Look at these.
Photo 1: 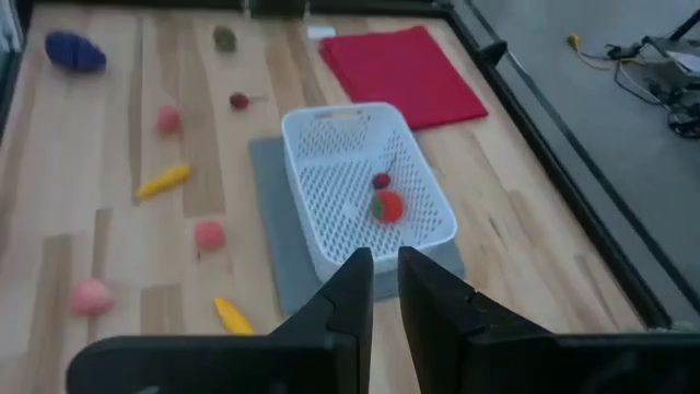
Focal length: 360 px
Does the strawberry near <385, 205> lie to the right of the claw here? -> Yes.
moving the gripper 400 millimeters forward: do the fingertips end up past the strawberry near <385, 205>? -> Yes.
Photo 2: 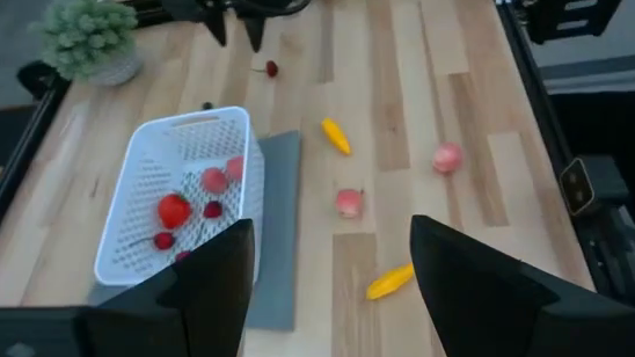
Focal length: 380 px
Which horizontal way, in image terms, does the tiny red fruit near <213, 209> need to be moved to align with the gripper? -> Right.
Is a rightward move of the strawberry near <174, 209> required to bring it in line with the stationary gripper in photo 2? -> Yes.
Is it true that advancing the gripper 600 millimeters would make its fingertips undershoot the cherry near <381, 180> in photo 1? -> No.
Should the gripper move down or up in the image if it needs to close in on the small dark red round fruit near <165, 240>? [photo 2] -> Down.
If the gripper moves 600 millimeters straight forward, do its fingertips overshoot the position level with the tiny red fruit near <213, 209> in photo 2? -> Yes.
